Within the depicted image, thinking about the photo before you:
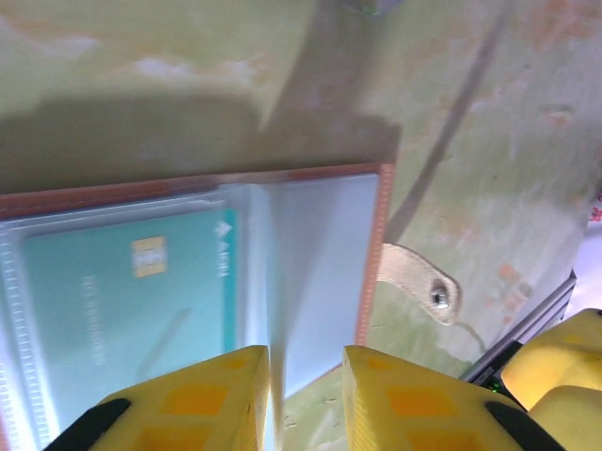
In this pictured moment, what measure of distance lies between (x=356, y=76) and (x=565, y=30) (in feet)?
0.697

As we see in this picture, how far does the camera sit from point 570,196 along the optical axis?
40.4 cm

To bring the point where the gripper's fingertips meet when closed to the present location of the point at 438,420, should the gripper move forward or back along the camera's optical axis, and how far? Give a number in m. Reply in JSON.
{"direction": "back", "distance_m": 0.037}

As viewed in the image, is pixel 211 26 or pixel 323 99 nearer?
pixel 211 26

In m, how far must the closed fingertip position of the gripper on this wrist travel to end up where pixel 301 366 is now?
0.070

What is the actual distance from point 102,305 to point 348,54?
0.116 m

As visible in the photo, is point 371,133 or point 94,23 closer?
point 94,23

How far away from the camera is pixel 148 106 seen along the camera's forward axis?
0.097 metres

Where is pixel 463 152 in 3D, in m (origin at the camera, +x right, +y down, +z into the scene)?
(0.095, -0.042, 0.214)

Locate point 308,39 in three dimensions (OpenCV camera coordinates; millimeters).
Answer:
(3, -62, 123)

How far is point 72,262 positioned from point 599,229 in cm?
65.5

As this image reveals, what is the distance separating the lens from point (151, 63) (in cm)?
9.5

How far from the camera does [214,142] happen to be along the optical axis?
11.3 cm

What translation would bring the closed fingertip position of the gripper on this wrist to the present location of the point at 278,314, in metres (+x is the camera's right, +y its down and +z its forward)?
(-0.009, 0.004, 0.043)

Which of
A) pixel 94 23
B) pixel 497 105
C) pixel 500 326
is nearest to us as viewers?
pixel 94 23

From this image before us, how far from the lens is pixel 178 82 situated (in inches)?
3.95

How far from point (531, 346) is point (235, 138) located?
0.104 m

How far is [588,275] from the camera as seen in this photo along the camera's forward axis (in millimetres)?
557

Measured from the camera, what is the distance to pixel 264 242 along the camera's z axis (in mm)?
123

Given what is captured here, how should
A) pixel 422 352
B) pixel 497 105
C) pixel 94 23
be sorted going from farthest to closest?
pixel 422 352 → pixel 497 105 → pixel 94 23

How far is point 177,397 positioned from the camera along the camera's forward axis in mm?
68

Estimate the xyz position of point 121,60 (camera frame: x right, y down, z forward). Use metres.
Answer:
(-0.044, -0.041, 0.090)

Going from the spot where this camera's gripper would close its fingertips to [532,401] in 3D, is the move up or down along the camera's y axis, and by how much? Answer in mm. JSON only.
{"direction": "down", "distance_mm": 18}

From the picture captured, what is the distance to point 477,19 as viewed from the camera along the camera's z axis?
0.182 m

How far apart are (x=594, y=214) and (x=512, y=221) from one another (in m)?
0.314

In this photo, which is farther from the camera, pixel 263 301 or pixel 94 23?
pixel 263 301

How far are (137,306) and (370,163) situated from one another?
10.8cm
